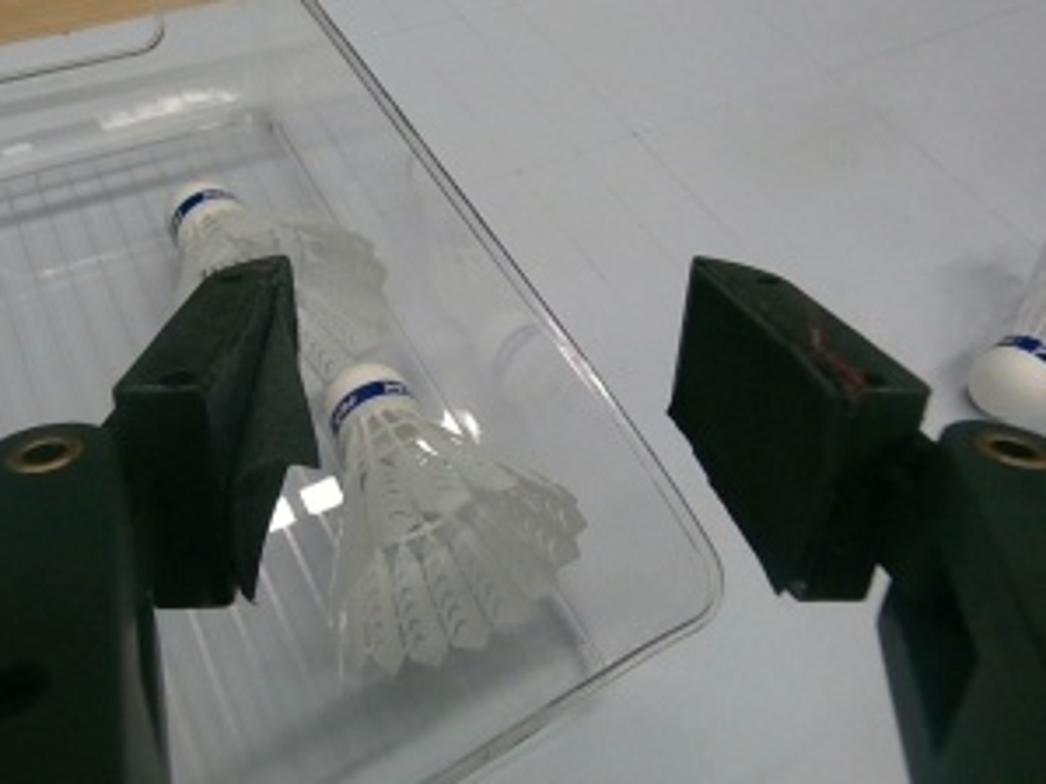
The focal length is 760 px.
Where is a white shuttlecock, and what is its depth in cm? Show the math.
Position in the image: (225, 236)
Endpoints: (176, 204), (378, 342)
Apparent size = sqrt((378 - 176)**2 + (342 - 204)**2) = 245 px
True size ~ 7.6 cm
Depth = focal length * true size / apparent size = 760 * 7.6 / 245 = 23.6 cm
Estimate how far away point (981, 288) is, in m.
0.298
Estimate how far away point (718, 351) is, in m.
0.101
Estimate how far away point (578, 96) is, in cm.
33.7
